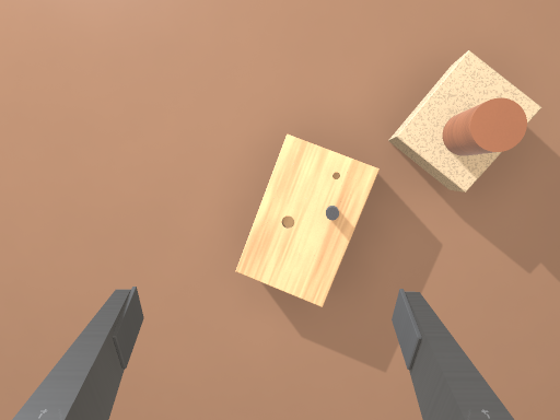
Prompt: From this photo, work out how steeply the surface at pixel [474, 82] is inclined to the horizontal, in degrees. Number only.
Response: 0

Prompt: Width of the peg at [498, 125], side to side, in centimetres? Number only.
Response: 2.5

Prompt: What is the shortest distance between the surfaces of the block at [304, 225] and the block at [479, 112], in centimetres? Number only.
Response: 2.1

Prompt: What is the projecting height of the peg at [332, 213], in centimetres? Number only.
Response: 1.1

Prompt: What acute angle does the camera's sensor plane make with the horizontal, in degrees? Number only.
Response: 9

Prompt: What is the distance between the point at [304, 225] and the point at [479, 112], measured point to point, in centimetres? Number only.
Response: 11.6

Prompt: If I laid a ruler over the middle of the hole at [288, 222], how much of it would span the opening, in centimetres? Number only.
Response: 0.8

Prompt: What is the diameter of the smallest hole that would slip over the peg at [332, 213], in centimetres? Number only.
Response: 0.8

